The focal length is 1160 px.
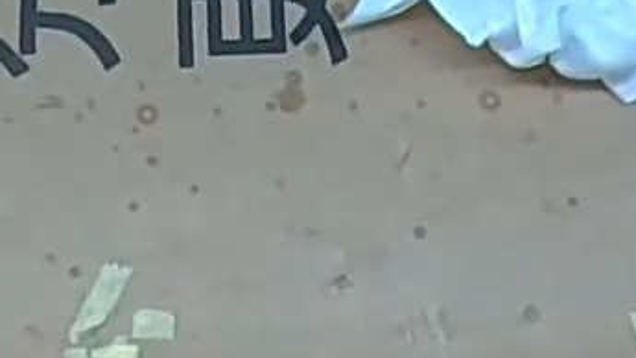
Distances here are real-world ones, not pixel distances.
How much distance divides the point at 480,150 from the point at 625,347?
67 millimetres

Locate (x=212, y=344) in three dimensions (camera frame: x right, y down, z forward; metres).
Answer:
(-0.028, 0.045, 0.311)

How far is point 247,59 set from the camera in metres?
0.34

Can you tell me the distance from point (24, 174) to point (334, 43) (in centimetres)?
9.8

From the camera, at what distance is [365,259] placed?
32.0 cm

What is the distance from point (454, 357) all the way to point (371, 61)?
0.291 ft

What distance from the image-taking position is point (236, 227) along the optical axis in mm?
321

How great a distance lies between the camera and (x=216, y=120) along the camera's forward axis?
0.33 metres

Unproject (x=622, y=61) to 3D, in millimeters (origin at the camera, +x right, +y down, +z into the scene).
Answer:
(83, -32, 324)

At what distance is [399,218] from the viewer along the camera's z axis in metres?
0.33

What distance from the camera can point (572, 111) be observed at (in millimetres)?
342

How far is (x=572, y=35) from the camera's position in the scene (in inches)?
12.72

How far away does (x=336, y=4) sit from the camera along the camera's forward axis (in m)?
0.35

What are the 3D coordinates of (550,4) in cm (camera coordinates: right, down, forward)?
(6.3, -4.7, 32.0)

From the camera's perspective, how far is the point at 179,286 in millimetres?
314

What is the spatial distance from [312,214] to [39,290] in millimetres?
78

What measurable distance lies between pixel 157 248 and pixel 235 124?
43 millimetres

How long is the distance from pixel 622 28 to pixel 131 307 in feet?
0.50
